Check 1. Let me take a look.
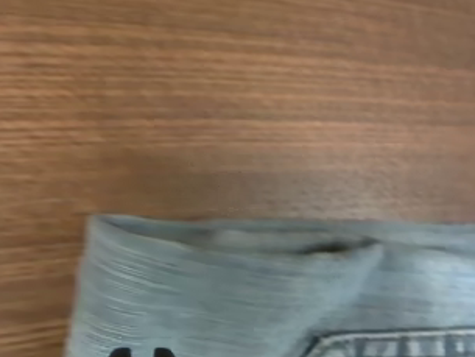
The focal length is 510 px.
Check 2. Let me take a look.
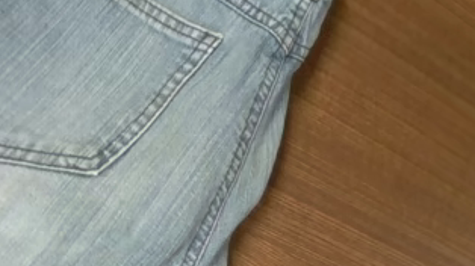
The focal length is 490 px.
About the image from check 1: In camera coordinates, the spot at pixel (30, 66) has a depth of 15.8 centimetres.
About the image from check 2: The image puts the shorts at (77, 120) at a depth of 29.7 centimetres.
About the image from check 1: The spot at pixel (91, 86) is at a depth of 16.7 centimetres.
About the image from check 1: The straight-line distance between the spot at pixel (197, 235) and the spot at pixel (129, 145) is 3.9 centimetres.
